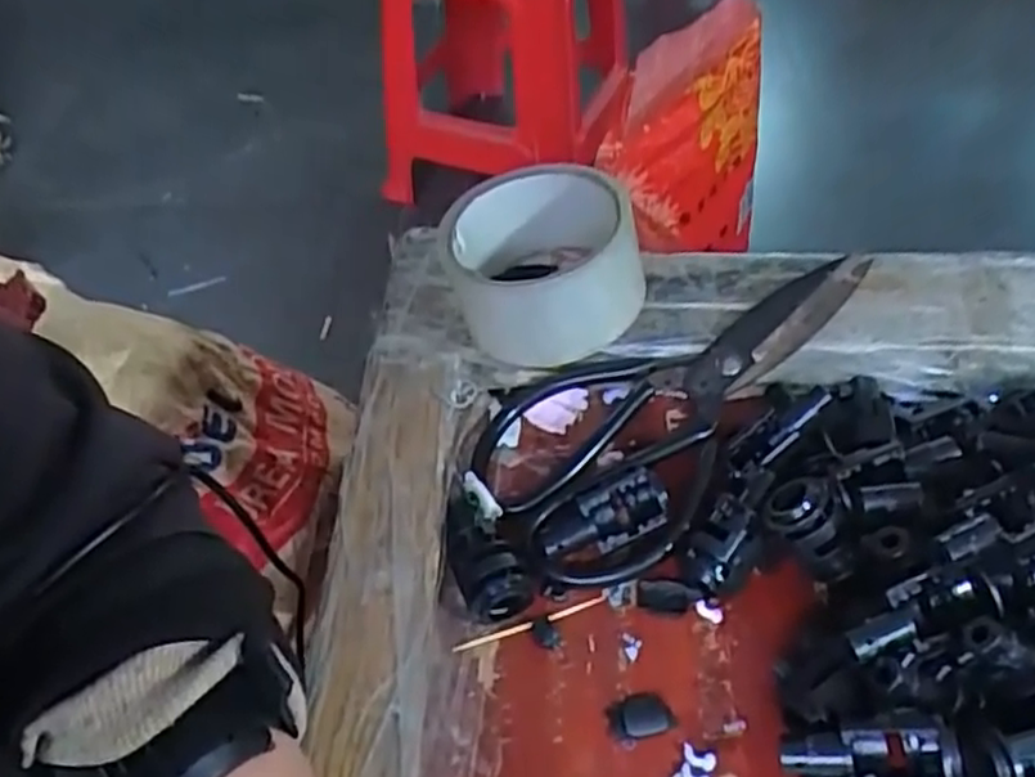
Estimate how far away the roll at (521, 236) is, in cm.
40.6
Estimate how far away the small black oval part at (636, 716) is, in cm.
32.1
